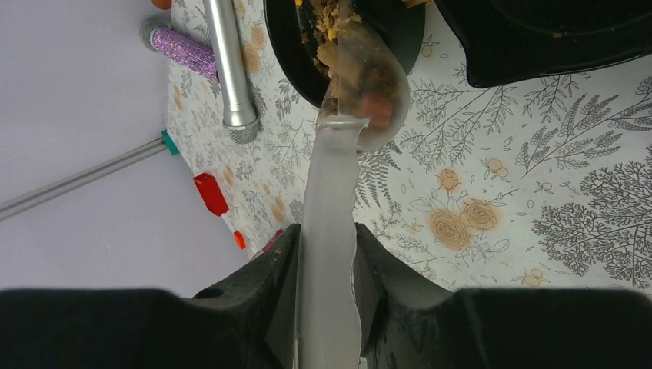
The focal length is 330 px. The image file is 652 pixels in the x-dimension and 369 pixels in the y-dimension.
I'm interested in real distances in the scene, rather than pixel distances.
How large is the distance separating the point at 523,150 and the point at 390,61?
4.78 inches

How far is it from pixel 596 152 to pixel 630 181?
2.4cm

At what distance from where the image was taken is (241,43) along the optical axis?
1.382ft

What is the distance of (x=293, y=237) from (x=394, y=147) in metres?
0.213

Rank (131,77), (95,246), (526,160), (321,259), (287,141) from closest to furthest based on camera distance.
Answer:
(321,259) → (526,160) → (287,141) → (131,77) → (95,246)

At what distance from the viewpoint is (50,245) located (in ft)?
2.702

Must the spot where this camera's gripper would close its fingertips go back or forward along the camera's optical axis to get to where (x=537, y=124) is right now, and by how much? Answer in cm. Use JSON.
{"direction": "forward", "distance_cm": 6.0}

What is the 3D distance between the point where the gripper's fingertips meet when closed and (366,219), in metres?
0.262

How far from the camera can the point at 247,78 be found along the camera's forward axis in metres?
0.452

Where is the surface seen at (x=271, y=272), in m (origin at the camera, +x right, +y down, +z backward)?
(-0.015, 0.022, -0.088)

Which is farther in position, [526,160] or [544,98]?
[526,160]

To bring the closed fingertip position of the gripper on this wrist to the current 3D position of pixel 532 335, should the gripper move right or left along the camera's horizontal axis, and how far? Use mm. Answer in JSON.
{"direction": "right", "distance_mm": 20}

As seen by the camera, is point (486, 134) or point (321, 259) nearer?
point (321, 259)

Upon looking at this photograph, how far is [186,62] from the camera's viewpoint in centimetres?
48.2

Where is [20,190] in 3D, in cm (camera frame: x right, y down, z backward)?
(-72.8, 0.5, -77.5)

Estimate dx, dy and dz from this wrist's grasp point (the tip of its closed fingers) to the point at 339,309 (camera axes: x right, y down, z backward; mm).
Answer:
(4, 25, 30)

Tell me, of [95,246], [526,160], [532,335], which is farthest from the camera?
[95,246]

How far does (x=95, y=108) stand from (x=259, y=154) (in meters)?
0.398

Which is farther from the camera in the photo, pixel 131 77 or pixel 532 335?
pixel 131 77

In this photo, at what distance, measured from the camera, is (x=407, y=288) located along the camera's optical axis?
0.075m

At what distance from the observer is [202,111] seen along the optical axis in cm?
64.7

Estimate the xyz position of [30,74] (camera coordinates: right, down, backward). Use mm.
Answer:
(-455, -173, -501)

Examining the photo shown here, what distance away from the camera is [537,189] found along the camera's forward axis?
230 mm

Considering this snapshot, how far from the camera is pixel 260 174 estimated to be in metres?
0.585

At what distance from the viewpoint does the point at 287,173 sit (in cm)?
50.4

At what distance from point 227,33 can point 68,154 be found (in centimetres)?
61.1

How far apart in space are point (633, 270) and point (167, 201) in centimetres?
101.4
